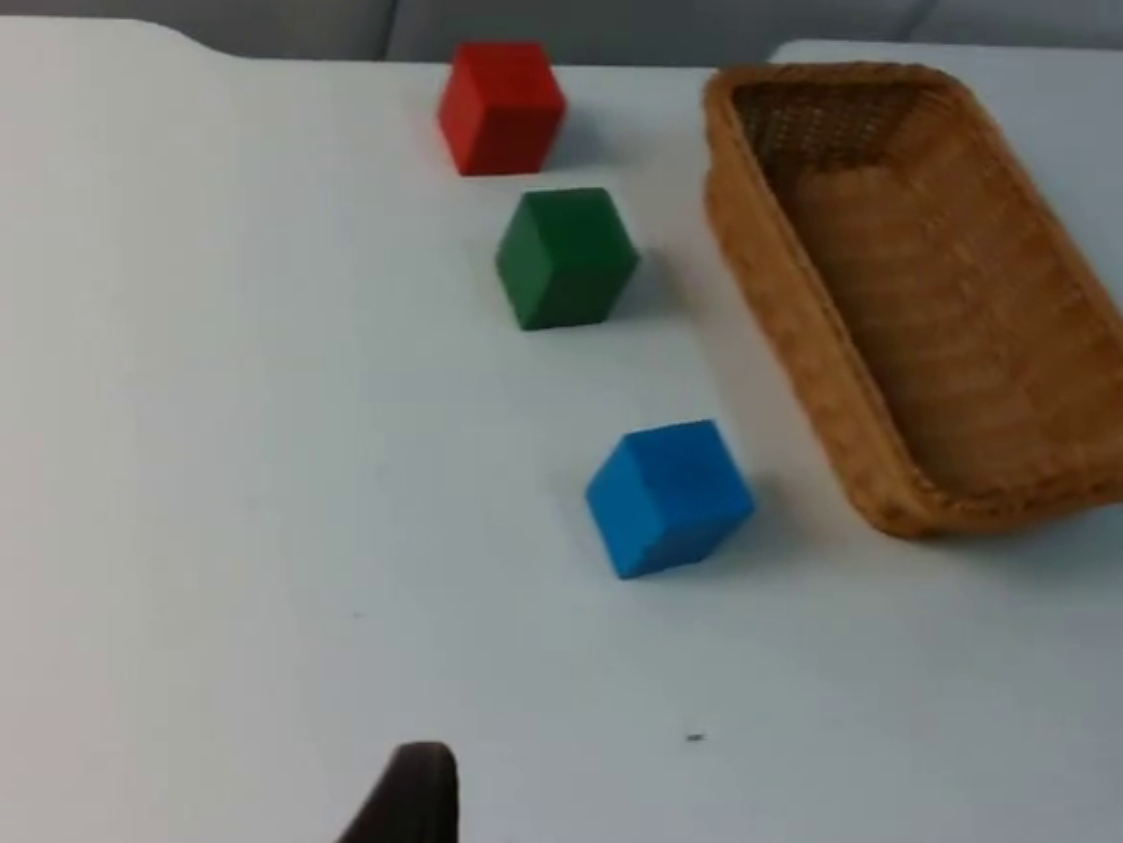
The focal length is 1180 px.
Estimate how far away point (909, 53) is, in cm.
87.4
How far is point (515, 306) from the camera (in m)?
0.617
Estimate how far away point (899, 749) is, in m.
0.543
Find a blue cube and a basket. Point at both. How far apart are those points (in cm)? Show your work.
Blue cube: pixel (667, 495), depth ≈ 51.6 cm
Basket: pixel (915, 271), depth ≈ 72.1 cm
Difference across the image ≈ 22.0 cm
Depth difference = 72.1 − 51.6 = 20.5 cm
Straight-line distance = √(difference across the image² + depth difference²) = √(22.0² + 20.5²) = 30.1 cm
